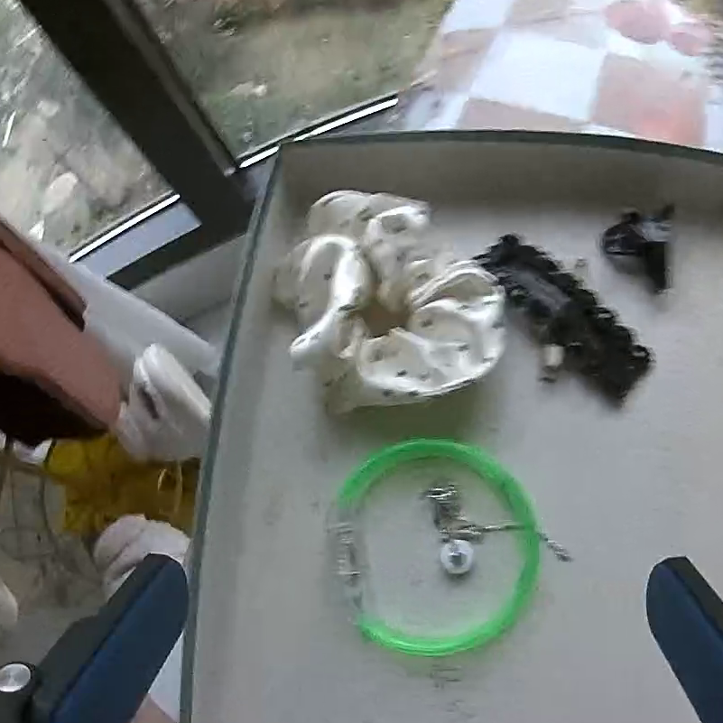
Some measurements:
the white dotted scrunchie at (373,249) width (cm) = 7.3
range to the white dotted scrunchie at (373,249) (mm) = 200
